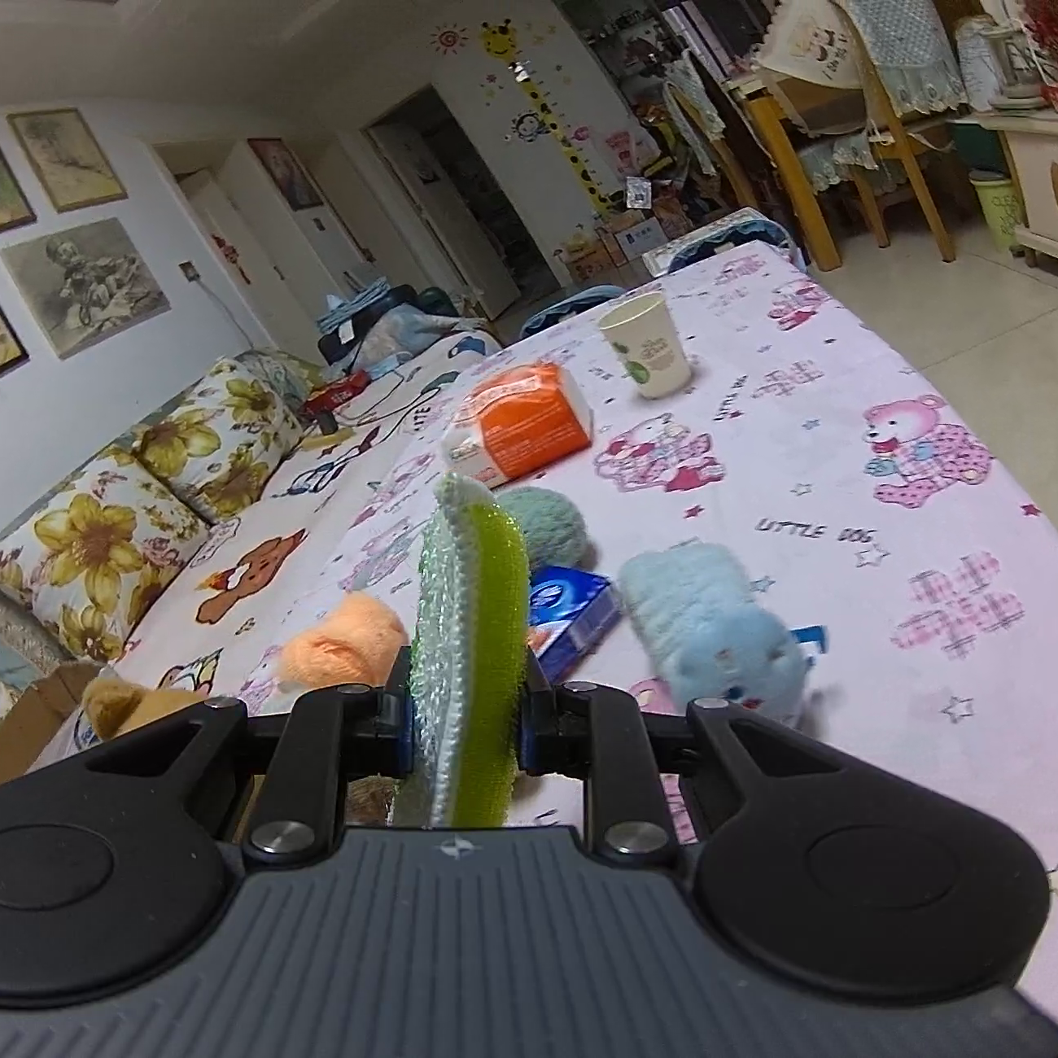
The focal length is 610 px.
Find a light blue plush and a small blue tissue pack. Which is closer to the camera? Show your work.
Light blue plush: at (737, 655), depth ≈ 16.9 cm
Small blue tissue pack: at (574, 608), depth ≈ 27.3 cm
Comparison: 16.9 < 27.3
Closer to the camera: light blue plush
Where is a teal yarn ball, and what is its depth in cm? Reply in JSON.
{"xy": [552, 526], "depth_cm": 32.4}
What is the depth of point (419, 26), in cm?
284.9
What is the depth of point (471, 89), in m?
3.097
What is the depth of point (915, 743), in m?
0.145
